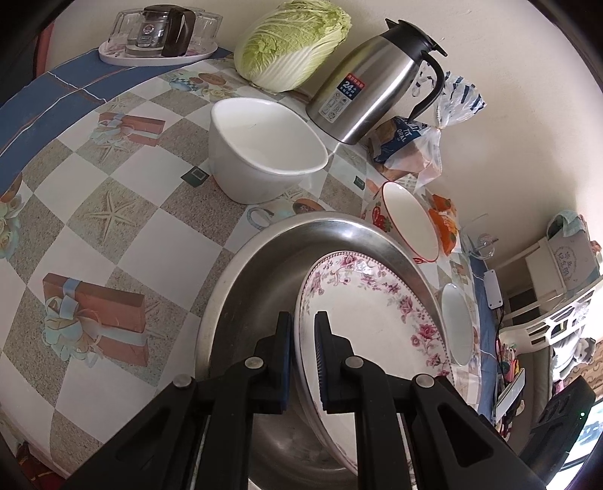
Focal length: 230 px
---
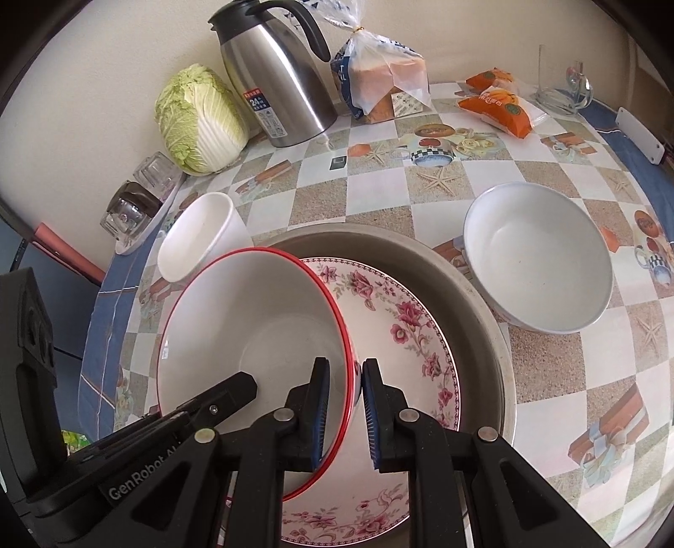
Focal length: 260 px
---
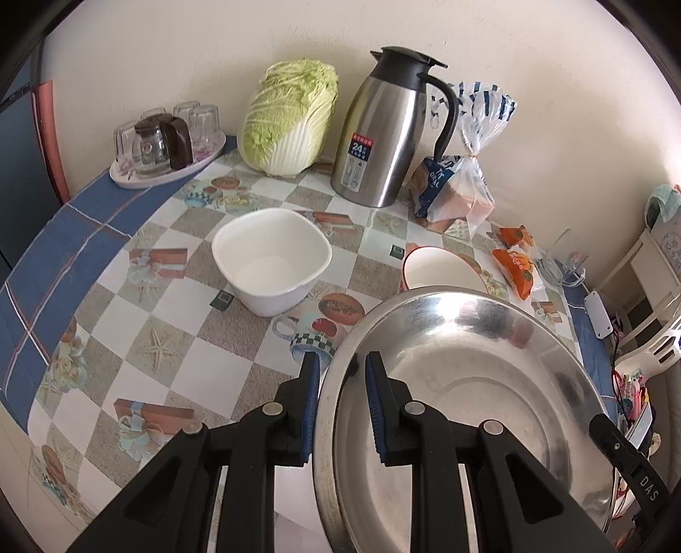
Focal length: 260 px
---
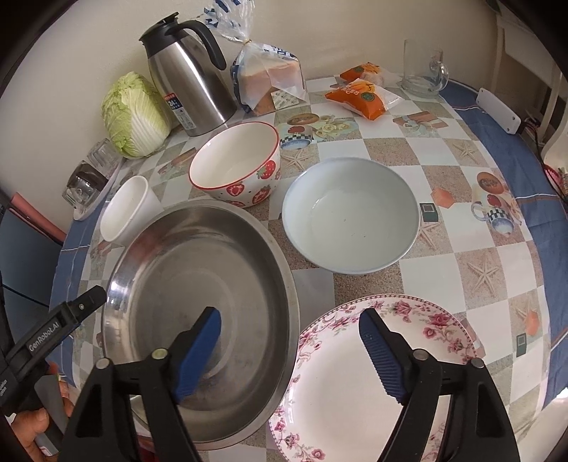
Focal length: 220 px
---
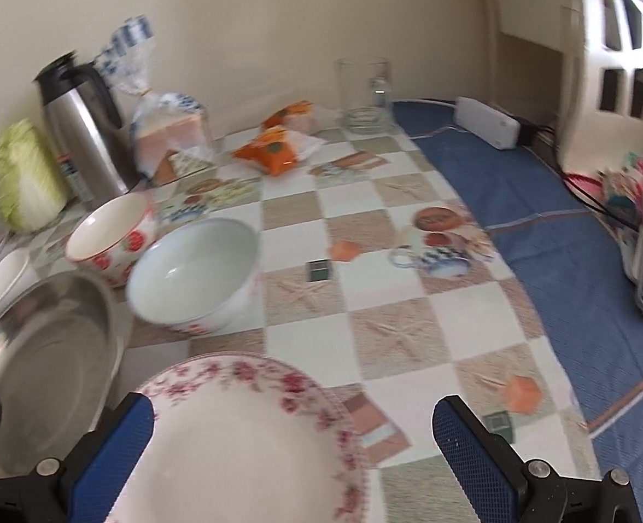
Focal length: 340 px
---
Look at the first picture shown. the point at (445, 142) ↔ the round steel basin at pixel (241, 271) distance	22 inches
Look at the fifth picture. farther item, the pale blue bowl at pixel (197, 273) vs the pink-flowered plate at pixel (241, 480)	the pale blue bowl
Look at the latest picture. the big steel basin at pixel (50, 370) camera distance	8 inches
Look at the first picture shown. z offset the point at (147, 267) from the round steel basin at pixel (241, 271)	1 inch
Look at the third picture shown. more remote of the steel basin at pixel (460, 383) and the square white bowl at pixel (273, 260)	the square white bowl
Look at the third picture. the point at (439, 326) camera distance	6 inches
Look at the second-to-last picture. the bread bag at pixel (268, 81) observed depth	11 inches
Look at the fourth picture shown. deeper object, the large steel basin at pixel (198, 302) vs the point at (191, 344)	the large steel basin at pixel (198, 302)
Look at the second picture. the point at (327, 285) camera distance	7 inches
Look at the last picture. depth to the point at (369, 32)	19 inches
